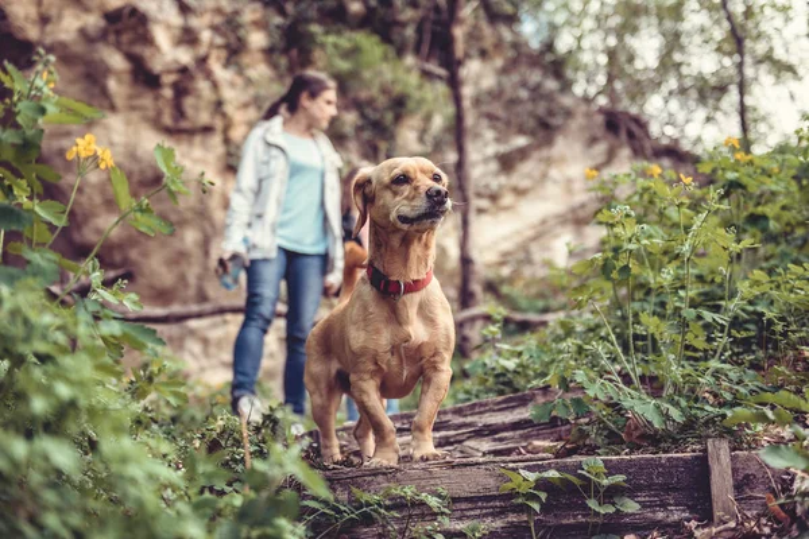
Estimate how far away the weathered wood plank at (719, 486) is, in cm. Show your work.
Endpoints: (717, 437), (724, 521)
Real span: about 29.1 cm
Span in the image = sqrt((724 - 717)^2 + (521 - 437)^2) = 84 px
Focal length: about 700 px
Distance = focal length * real span / span in the image = 700 * 29.1 / 84 = 242.5 cm
